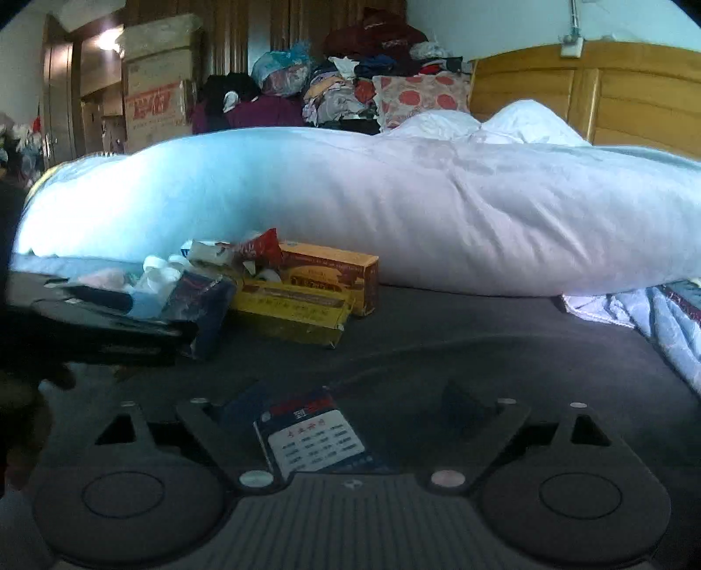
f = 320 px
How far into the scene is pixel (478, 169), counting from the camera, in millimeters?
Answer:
328 millimeters.
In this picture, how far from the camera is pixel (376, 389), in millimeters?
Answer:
197 millimeters.
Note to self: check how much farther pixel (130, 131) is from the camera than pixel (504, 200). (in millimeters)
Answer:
1041 millimeters.
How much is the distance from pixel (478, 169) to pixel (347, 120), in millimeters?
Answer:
1304 millimeters.
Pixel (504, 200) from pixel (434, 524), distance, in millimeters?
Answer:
324 millimeters.
